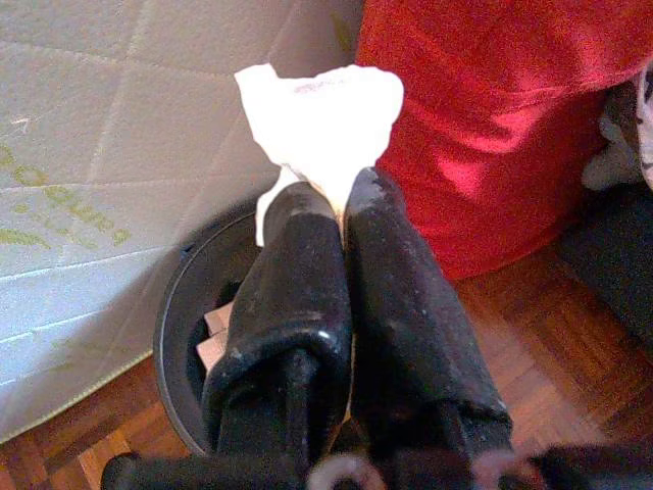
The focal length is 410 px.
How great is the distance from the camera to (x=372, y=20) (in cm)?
22.6

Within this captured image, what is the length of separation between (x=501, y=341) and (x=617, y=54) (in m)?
0.538

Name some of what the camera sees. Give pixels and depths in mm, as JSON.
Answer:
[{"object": "bin", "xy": [189, 326], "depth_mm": 453}]

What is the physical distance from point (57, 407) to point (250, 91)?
69.3 cm

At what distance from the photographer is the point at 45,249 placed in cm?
30.8

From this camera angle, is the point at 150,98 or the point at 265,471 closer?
the point at 265,471

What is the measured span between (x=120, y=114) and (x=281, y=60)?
0.117 m

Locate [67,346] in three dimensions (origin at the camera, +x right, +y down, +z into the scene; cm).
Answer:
(-28.1, 11.9, 45.2)

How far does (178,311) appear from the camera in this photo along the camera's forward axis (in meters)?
0.427

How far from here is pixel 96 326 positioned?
0.453m

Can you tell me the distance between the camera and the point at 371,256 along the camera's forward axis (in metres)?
0.064

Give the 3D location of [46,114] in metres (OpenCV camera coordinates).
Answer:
(-0.151, -0.068, 0.224)

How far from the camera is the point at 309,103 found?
91mm

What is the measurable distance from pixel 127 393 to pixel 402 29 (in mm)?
666

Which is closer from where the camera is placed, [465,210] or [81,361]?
[465,210]

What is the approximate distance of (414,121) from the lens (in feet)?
0.869

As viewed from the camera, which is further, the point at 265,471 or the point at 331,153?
the point at 331,153

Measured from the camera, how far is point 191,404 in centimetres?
41.1
